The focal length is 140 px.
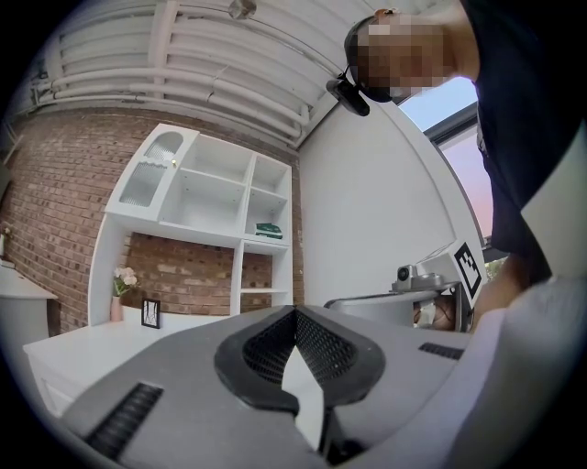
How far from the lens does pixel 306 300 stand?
1.102 meters

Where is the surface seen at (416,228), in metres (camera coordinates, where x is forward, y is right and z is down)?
(0.549, 0.600, -0.028)

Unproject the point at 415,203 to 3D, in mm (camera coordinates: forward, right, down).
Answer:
(566, 614, -156)

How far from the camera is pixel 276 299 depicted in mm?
859

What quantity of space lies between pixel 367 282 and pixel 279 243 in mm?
565

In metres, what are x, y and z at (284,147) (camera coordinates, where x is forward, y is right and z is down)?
(1.586, -0.125, -1.100)

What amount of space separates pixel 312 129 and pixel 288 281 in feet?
5.608

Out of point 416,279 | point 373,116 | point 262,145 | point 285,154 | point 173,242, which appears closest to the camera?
point 416,279

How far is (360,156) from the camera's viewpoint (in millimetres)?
890

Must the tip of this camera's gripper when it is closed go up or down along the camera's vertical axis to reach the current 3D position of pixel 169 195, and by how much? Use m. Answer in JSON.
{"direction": "up", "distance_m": 0.253}

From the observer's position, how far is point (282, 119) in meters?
1.252

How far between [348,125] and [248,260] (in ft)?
4.750

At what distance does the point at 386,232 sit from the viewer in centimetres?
68.1

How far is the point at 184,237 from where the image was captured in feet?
2.190

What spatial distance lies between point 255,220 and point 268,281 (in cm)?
47.7

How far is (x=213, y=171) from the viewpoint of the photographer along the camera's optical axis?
3.086 feet

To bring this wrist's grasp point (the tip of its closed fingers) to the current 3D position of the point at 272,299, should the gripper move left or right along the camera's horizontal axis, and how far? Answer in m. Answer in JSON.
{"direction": "left", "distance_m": 0.159}

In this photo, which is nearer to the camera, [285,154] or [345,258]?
[345,258]

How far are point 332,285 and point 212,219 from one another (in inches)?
37.29

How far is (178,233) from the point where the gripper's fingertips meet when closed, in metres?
0.781

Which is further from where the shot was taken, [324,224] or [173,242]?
[324,224]

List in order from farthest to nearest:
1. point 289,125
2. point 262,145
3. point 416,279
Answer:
point 262,145 → point 289,125 → point 416,279

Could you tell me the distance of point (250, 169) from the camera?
85.0 centimetres

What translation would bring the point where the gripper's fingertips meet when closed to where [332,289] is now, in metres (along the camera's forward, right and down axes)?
(0.806, 0.259, 0.341)

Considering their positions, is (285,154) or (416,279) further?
(285,154)

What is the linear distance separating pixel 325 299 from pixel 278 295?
0.356m

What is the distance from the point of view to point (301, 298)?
1.135 meters
